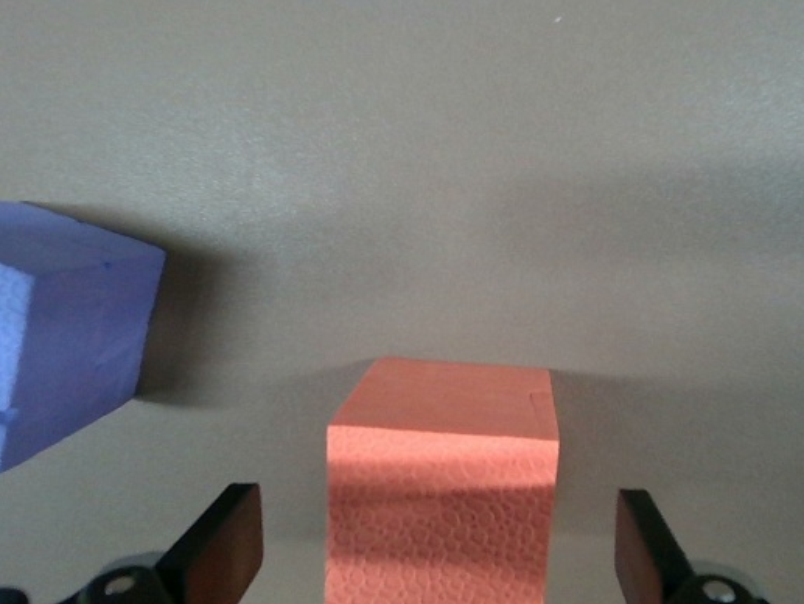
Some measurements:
Taking x as the pixel column, increasing rightward, which object would argmax over x return: the purple block at [66, 288] or the orange block at [443, 449]? Answer in JSON. -> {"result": "the orange block"}
With a barrier placed midway between the orange block at [443, 449] and the purple block at [66, 288], which side of it in the image, left or right, would the arm reach to grab the orange block at [443, 449]? Answer in JSON. -> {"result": "right"}
If pixels are streamed from the bottom row upward, does the purple block at [66, 288] arrive after the orange block at [443, 449]? Answer in JSON. -> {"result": "yes"}
